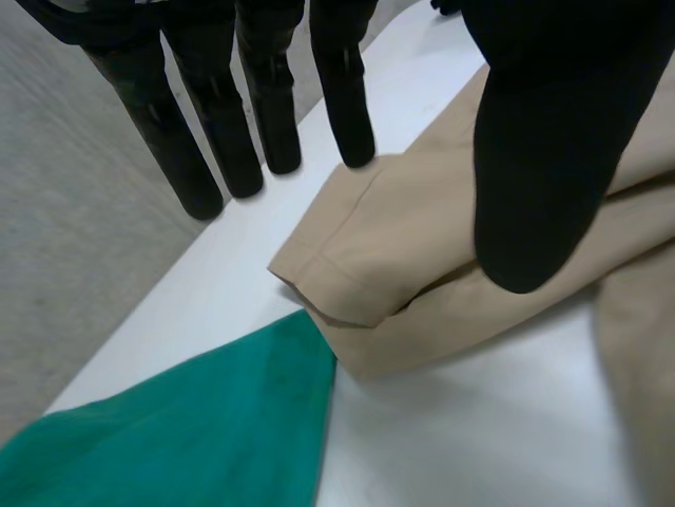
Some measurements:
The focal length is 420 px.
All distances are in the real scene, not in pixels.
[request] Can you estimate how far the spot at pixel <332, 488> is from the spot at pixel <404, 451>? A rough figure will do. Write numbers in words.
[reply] Two inches.
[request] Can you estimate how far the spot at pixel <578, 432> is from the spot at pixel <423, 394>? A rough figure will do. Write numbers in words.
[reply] Three inches.
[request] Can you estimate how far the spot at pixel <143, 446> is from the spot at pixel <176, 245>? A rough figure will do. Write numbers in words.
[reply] Sixteen inches.
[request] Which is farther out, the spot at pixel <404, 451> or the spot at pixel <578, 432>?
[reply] The spot at pixel <404, 451>.
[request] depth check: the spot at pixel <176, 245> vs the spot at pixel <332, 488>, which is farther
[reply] The spot at pixel <176, 245>.
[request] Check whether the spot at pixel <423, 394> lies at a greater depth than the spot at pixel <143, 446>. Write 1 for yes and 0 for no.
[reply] 0
